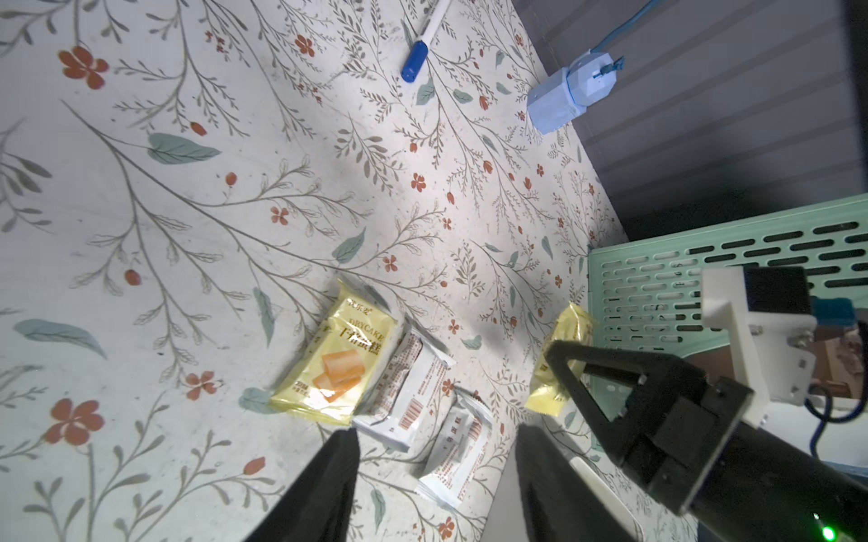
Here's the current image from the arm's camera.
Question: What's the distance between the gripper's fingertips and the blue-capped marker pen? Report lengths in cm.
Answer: 29.8

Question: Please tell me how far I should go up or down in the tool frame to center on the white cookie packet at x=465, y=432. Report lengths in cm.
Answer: 13.8 down

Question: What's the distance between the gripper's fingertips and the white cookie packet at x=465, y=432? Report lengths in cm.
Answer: 17.6

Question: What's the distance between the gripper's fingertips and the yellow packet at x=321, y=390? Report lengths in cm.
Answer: 11.8

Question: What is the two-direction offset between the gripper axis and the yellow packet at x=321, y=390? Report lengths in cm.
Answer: 6.9 left; 5.9 down

